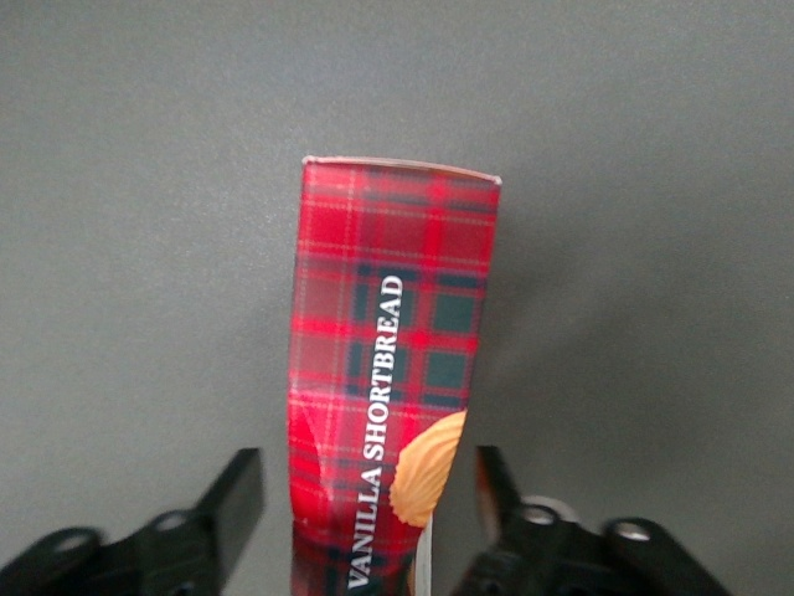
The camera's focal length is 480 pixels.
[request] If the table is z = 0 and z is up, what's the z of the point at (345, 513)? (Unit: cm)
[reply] 9.0
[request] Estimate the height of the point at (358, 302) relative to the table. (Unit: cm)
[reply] 8.9
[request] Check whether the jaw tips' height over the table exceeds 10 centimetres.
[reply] nope
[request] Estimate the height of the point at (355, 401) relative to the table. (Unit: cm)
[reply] 8.9
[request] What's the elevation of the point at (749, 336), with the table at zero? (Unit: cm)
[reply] 0.0
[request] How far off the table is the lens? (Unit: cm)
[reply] 19.7
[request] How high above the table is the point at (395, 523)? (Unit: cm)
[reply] 8.8
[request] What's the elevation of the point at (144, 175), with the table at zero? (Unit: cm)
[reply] 0.0
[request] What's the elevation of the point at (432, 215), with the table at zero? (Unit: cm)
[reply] 8.9
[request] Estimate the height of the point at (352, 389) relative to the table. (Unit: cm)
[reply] 8.9
